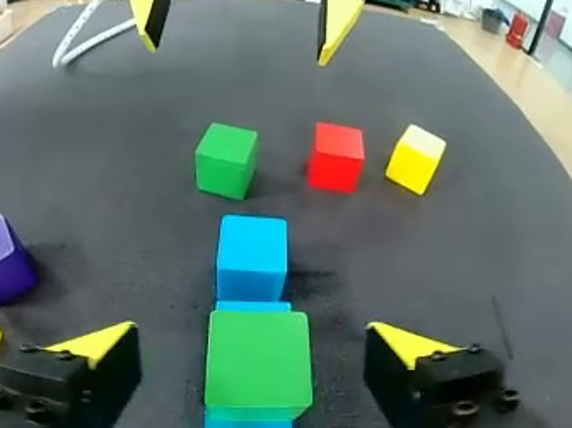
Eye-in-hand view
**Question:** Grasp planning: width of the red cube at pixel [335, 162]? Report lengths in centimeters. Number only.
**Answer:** 3.1

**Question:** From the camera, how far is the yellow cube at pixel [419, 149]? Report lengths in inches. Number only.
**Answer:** 8.6

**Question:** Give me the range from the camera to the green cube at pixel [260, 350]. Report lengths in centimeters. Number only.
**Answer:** 9.6

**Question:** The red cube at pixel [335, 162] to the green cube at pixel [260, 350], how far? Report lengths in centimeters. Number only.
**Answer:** 14.1

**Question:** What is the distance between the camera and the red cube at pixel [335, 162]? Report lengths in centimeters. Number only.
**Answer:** 21.3

